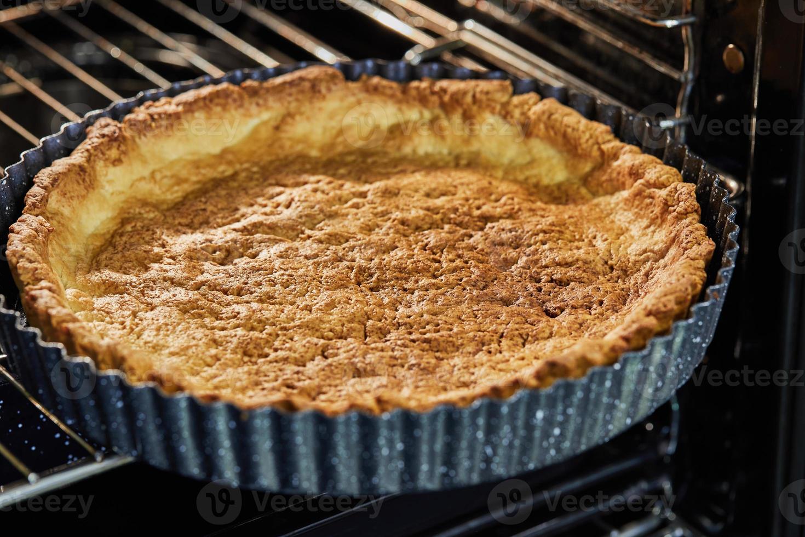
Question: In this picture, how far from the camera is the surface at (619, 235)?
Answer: about 49.9 cm

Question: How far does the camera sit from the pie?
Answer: about 49.5 cm

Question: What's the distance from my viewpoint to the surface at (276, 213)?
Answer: about 51.6 cm

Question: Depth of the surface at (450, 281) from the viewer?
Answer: about 47.4 cm

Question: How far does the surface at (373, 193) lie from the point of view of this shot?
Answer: about 52.8 cm

